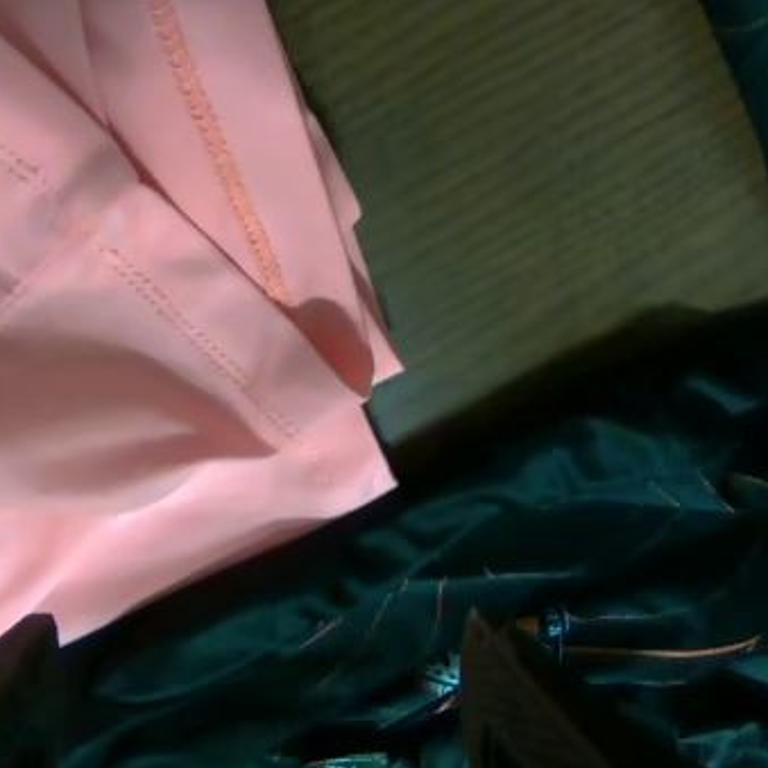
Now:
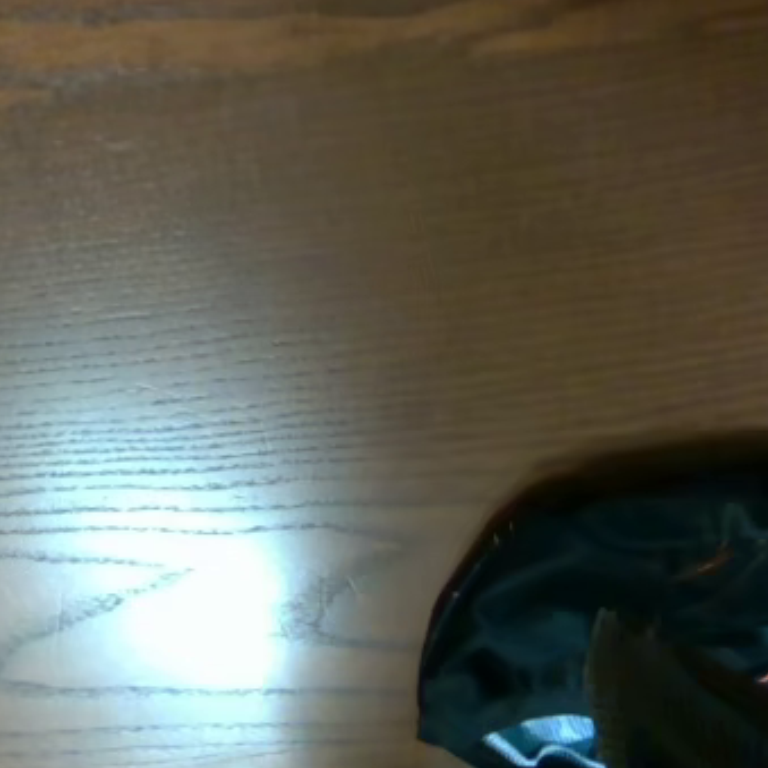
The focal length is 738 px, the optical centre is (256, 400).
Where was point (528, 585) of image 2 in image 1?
[85, 756]
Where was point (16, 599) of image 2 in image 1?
out of view
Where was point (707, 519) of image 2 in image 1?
[272, 620]
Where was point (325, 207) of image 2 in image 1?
out of view
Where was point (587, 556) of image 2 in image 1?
[137, 709]
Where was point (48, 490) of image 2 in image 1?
out of view
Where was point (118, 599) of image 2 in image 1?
out of view
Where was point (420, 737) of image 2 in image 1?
out of view
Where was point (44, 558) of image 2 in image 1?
out of view
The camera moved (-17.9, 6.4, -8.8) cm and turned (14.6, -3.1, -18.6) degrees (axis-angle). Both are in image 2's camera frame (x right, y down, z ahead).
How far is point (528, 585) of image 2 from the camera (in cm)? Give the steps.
Match in image 1: (85, 756)
Lens distortion: small
Without the rotation = (85, 756) rotated by (-14.6, 3.1, 18.6) degrees = (-51, 930)
Shift in x = -51 - 528 = -579 px
Pixels from centre = -51 - 256 = -307 px
Depth = (focal length × move right - pixels from centre × move ahead) / shift = (738 × (-17.9) - (-307) × (-8.8)) / (-579) = (-13210.2 - 2701.6) / (-579) = -15911.8 / (-579) = 27.5 cm
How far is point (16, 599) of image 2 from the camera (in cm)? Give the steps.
Match in image 1: out of view, so can't triangulate
Depth ≈ 30.0 cm
